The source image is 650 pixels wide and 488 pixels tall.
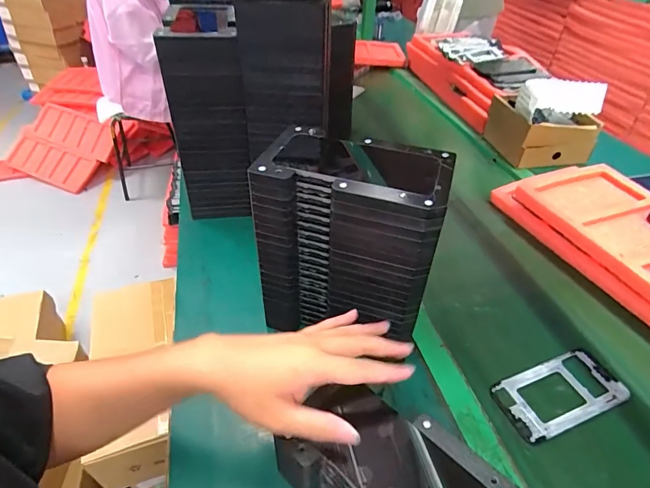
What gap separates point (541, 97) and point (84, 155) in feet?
7.340

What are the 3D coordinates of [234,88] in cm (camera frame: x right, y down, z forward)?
(-13.0, -22.3, 56.9)

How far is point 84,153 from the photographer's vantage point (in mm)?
2161

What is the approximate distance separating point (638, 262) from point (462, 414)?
1.222ft

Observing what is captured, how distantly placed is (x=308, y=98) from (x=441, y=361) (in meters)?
0.401

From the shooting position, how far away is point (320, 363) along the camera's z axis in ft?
1.089

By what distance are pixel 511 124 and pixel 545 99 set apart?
110 millimetres

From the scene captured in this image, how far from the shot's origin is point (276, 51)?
20.99 inches

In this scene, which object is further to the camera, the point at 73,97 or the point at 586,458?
the point at 73,97

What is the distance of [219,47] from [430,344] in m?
0.480

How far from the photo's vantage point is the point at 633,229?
0.651 meters

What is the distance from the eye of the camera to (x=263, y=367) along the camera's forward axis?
32.5 centimetres

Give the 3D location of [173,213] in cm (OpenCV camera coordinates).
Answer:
(-59.4, -11.8, 154.6)

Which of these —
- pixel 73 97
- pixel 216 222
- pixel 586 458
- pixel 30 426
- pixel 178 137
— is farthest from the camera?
pixel 73 97

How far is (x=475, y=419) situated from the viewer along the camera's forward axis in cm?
45.0

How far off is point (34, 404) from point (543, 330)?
0.637 meters

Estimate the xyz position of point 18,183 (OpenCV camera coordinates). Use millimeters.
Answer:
(-1660, -326, 2141)

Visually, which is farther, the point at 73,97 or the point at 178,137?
the point at 73,97

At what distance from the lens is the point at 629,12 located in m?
1.762

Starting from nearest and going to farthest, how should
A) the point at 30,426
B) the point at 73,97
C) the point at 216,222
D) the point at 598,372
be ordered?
the point at 30,426, the point at 598,372, the point at 216,222, the point at 73,97

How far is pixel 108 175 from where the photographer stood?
2146mm

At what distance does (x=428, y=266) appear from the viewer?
0.388 m
